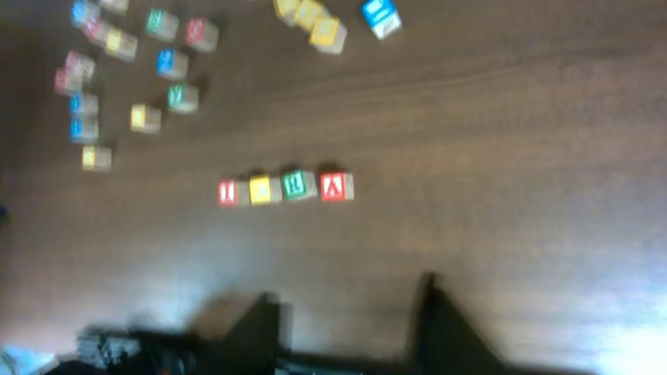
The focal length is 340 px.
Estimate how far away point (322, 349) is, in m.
0.435
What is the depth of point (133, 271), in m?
0.576
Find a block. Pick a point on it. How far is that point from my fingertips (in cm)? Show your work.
Where the fingertips would meet: at (329, 310), depth ≈ 9.5 cm
Block: at (337, 182), depth ≈ 39.4 cm
Ahead = object depth - fingertip depth = 39.4 - 9.5 = 29.9 cm
Right of the fingertips ≈ 0.8 cm
Down from the fingertips ≈ -3.9 cm
Distance = √(ahead² + right² + down²) = √(29.9² + 0.8² + (-3.9)²) = 30.2 cm
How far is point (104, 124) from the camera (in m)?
0.613
